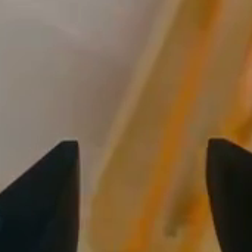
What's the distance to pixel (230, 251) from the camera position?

10 cm.

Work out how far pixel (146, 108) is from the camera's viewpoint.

26 cm.

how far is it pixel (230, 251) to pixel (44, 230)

4 cm.

